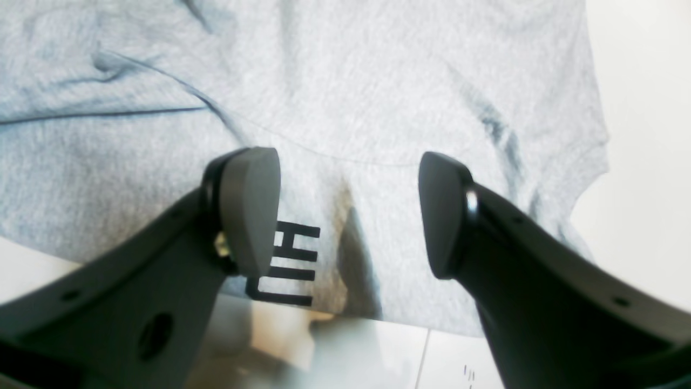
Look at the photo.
farthest of the spot at <273, 263> and the shirt @ <378, 81>: shirt @ <378, 81>
the spot at <69, 231> depth estimate (centimetres): 14.0
the spot at <92, 194> distance from lens (centimetres): 14.4
nearer item, the spot at <166, 223> vs the spot at <440, 372>: spot at <166, 223>
the spot at <58, 220> z-depth (centimetres): 14.0
